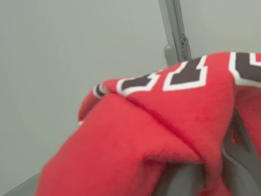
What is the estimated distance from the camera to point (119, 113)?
0.311ft

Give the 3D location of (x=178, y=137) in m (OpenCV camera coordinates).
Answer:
(0.015, 0.013, 0.086)

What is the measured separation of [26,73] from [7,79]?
1.69 inches

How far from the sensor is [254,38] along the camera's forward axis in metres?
0.77

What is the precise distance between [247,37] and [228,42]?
0.08 m

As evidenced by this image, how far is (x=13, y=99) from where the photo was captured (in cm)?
74.3

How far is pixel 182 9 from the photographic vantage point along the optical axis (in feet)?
3.22

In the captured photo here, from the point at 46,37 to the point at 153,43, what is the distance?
340 mm

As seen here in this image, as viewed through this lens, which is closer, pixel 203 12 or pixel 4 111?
pixel 4 111

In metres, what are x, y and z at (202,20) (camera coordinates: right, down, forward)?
(0.253, -0.281, 0.924)

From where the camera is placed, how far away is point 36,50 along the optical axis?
0.74 m

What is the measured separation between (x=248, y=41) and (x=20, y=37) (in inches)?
24.99

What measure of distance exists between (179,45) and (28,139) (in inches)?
24.25

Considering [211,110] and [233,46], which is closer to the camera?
[211,110]

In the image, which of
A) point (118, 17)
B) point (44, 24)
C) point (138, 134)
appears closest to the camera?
point (138, 134)

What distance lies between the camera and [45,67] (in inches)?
30.00

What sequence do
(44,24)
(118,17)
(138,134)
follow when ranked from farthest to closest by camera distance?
1. (118,17)
2. (44,24)
3. (138,134)

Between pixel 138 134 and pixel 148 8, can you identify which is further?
pixel 148 8

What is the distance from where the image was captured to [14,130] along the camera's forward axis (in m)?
0.77

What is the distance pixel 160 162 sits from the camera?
8.1 cm

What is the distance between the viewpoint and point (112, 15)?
816mm

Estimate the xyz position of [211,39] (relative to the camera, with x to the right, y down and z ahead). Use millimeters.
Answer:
(291, -217, 926)
